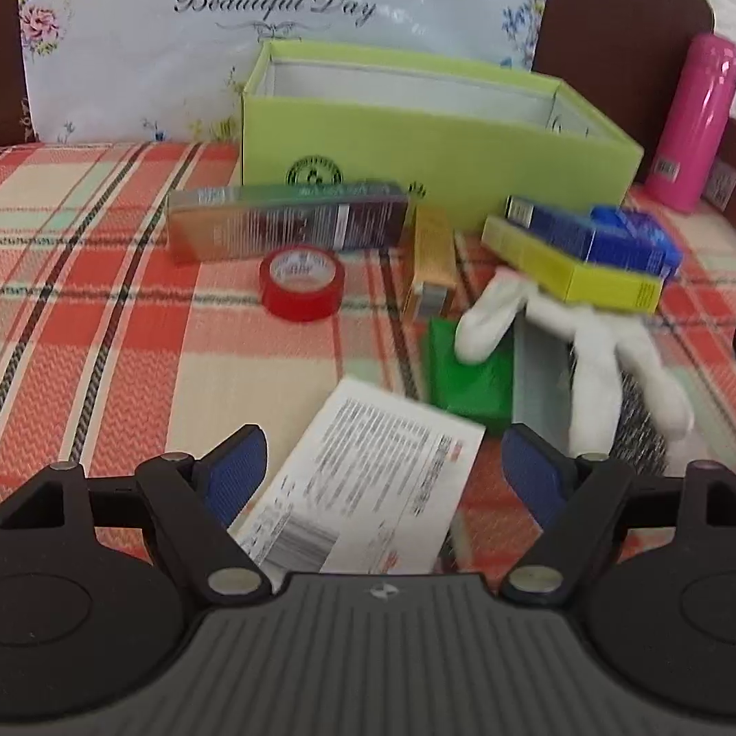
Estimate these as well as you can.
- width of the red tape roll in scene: 4.4 centimetres.
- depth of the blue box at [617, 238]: 24.8 centimetres.
